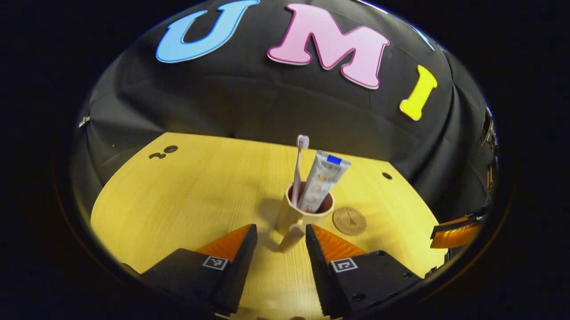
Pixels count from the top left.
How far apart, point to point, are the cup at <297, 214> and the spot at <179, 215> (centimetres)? About 22.6 centimeters.
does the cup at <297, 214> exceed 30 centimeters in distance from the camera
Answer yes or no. No.
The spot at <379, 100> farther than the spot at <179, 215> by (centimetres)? About 15.8 centimeters.
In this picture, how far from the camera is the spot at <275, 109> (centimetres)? About 40.4 centimeters.
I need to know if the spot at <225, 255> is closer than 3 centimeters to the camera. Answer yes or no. No.
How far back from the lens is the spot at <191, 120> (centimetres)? About 41.0 centimeters.
